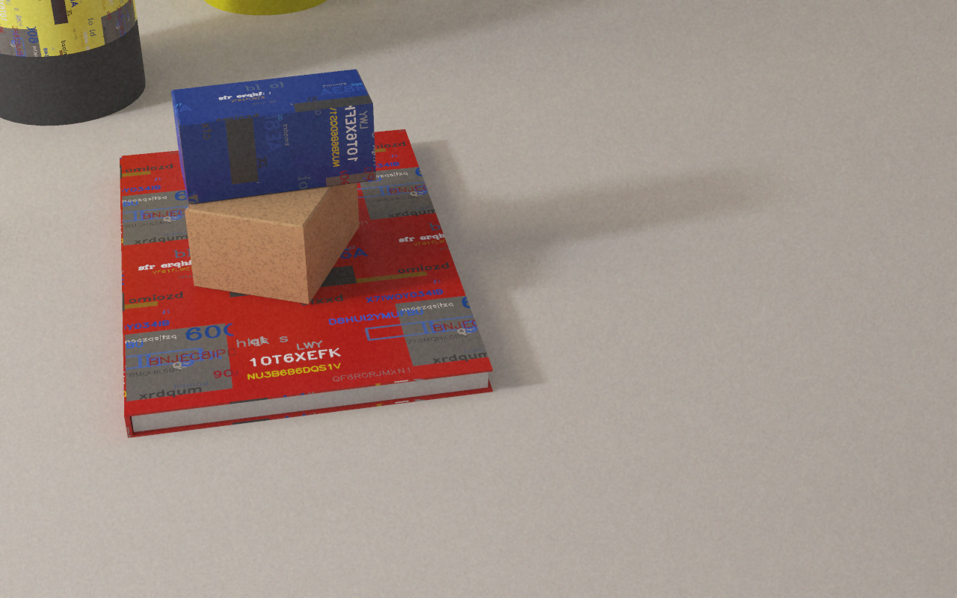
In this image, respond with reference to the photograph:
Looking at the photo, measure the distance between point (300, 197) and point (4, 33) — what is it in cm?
23.5

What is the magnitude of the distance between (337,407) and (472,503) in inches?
3.03

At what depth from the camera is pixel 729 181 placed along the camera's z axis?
736 millimetres

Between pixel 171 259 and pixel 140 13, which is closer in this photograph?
pixel 171 259

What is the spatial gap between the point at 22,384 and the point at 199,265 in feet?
0.288

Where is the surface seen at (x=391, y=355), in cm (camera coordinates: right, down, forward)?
(-3.5, 2.3, 59.4)

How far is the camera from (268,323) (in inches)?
24.13

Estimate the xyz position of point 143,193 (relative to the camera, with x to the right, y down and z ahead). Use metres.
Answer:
(-0.160, -0.050, 0.702)

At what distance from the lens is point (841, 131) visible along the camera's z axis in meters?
0.781

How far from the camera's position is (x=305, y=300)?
623 millimetres

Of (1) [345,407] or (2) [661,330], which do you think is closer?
(1) [345,407]

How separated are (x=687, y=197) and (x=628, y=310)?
10.5 cm

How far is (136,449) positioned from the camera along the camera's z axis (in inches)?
22.15

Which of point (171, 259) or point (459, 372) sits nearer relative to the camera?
point (459, 372)

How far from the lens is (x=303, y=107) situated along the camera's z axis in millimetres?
607

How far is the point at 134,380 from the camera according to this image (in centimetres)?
58.0

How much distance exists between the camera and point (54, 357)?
0.612 metres
